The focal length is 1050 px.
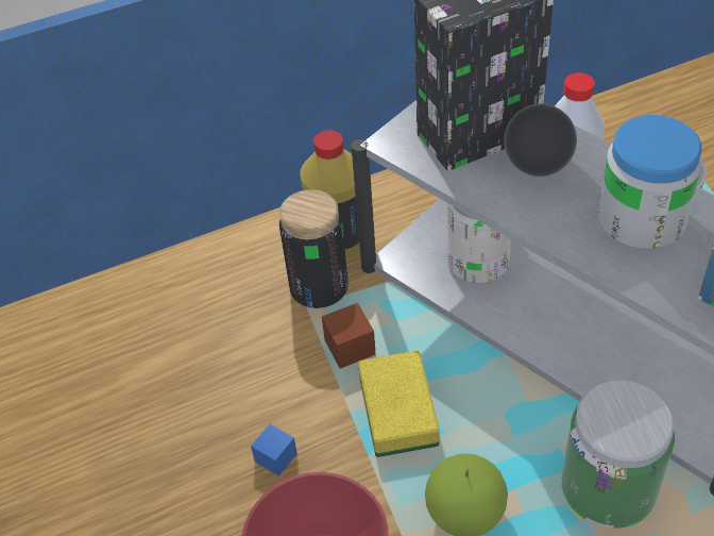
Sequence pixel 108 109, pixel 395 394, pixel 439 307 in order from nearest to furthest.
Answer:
1. pixel 395 394
2. pixel 439 307
3. pixel 108 109

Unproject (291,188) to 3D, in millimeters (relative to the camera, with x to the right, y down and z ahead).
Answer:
(-92, -111, 1486)

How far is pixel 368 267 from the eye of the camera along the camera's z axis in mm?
1152

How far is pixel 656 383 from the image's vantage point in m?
1.030

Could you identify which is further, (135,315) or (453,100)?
(135,315)

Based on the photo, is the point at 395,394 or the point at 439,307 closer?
the point at 395,394

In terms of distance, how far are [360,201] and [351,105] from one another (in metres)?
0.381

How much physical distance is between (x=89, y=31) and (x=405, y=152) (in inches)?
16.19

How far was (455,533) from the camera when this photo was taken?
0.917 m

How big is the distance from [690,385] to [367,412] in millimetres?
318

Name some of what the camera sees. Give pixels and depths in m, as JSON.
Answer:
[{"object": "block", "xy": [274, 449], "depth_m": 0.986}, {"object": "jar", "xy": [617, 453], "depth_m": 0.860}, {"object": "sponge", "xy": [398, 403], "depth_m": 1.010}]

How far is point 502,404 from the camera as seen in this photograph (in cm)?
103.7

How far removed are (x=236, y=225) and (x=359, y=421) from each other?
30.6cm

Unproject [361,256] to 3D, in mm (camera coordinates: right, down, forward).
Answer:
(5, -12, 1144)

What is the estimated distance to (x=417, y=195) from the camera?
48.60 inches

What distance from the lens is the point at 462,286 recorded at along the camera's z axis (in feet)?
3.692

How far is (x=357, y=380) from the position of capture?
106.7 centimetres

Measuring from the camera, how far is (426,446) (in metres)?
1.006
